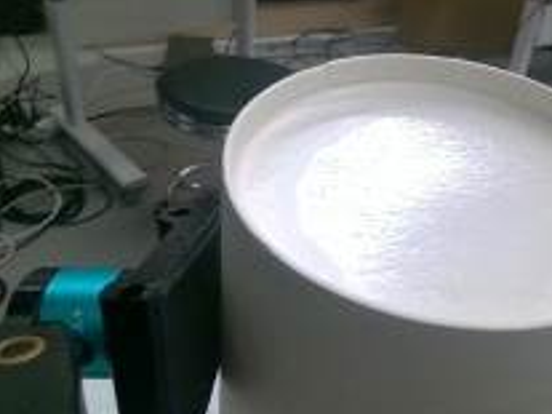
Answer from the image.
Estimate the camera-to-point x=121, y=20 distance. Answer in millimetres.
1743 mm.
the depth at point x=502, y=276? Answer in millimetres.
68 mm.
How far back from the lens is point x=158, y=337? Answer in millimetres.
77 mm.
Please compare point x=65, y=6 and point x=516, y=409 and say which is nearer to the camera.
Point x=516, y=409.
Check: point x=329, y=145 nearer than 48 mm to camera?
No.
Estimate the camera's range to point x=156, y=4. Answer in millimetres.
1783 mm.
